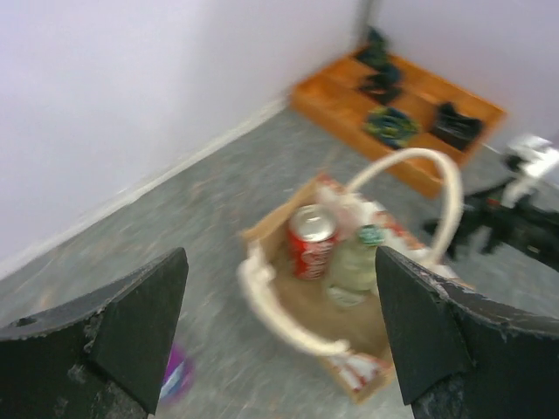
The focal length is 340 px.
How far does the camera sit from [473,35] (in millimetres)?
633

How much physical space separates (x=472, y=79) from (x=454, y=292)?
2.400 ft

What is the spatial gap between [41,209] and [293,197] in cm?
36.8

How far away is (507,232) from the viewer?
0.41 metres

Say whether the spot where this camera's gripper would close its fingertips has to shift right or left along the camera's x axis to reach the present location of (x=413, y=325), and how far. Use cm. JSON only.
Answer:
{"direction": "right", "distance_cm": 4.2}

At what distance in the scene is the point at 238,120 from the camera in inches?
25.97

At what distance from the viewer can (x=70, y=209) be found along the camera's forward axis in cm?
51.4

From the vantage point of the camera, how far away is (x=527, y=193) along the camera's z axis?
0.41m

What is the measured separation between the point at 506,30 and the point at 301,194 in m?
0.50

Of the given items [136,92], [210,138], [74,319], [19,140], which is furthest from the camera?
[210,138]

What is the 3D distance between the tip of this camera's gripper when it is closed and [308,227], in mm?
277

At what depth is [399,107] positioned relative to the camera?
27.52 inches

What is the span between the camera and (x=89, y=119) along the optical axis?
0.45 meters

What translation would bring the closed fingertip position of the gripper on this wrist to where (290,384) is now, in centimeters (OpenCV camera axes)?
(1.0, 20.2, 27.7)

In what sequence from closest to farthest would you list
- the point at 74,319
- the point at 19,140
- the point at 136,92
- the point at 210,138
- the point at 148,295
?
the point at 74,319
the point at 148,295
the point at 19,140
the point at 136,92
the point at 210,138

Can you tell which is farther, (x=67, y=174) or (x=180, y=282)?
(x=67, y=174)

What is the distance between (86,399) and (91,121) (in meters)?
0.47

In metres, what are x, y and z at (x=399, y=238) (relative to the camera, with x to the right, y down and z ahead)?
(0.131, 0.034, 0.389)

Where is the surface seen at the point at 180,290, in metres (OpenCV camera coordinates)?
(-0.043, 0.033, 0.139)

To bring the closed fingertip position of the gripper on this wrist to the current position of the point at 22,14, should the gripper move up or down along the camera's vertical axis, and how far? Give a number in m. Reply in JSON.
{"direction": "up", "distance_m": 0.215}

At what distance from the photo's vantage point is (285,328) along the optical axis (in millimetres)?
245

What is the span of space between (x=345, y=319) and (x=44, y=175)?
1.495 ft

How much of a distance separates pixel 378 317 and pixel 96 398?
17.63 inches

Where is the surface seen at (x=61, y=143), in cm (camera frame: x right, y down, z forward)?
(-29.5, -8.6, 44.6)

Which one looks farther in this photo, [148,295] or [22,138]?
[22,138]

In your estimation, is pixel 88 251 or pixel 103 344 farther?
pixel 88 251

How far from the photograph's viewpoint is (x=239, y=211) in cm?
57.1
